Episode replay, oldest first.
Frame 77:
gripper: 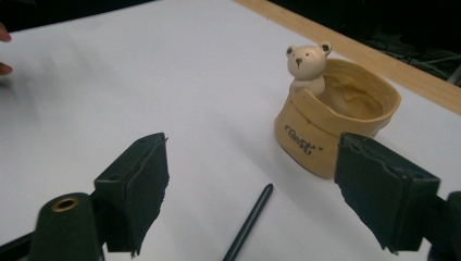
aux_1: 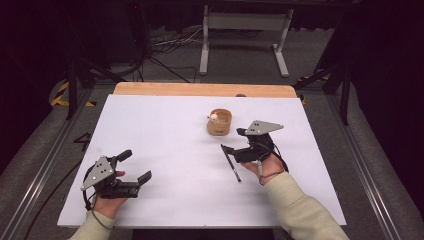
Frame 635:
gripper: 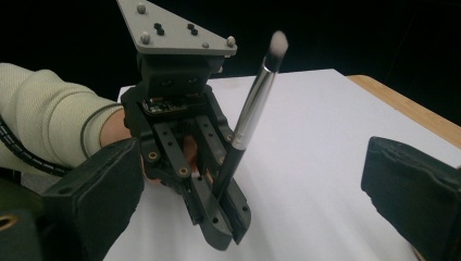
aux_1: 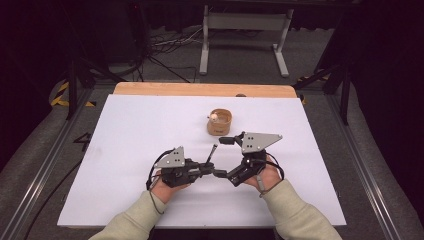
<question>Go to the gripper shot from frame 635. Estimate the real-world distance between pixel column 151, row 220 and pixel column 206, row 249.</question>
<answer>That's roughly 7 cm.</answer>
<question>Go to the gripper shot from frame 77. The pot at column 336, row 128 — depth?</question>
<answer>Somewhere near 17 cm.</answer>
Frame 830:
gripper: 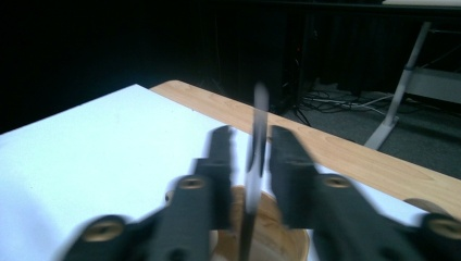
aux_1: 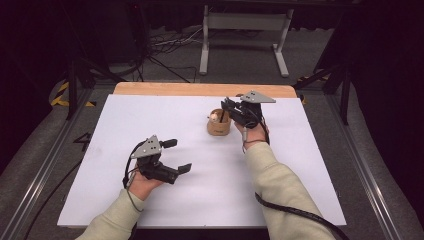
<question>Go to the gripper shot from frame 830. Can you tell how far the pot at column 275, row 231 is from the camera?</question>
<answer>The depth is 17 cm.</answer>
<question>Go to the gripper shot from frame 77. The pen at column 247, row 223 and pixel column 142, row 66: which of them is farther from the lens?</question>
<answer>Probably pixel column 142, row 66.</answer>
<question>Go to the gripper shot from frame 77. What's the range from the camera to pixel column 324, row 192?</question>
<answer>Around 21 cm.</answer>
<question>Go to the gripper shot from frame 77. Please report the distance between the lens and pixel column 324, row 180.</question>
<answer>Estimated at 21 cm.</answer>
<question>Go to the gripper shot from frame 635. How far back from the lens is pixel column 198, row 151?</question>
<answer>Around 20 cm.</answer>
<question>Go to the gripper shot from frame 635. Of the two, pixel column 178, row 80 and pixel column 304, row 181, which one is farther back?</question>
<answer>That would be pixel column 304, row 181.</answer>
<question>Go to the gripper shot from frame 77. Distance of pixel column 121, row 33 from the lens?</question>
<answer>Estimated at 39 cm.</answer>
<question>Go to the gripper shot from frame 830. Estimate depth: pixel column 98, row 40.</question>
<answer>102 cm.</answer>
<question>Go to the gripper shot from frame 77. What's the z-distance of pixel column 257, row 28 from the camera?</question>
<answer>Maybe 42 cm.</answer>
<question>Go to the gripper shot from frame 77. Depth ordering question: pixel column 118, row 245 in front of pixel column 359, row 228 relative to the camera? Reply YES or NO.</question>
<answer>YES</answer>
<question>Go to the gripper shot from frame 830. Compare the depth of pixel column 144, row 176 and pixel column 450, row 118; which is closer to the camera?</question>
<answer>That would be pixel column 144, row 176.</answer>
